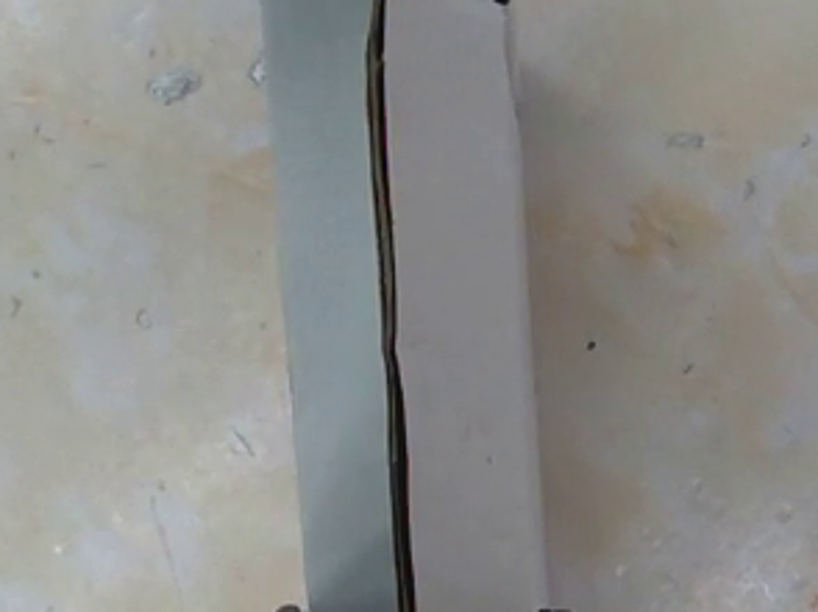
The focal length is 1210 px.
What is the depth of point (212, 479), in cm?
21.0
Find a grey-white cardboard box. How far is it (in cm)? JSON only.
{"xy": [390, 79], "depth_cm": 11.1}
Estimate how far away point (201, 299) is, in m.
0.20
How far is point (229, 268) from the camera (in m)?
0.20
